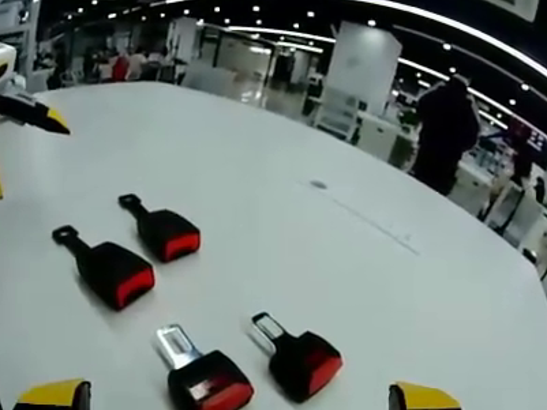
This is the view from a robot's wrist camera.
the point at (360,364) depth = 0.25 meters
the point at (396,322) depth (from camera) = 0.32 meters
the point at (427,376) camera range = 0.25 meters
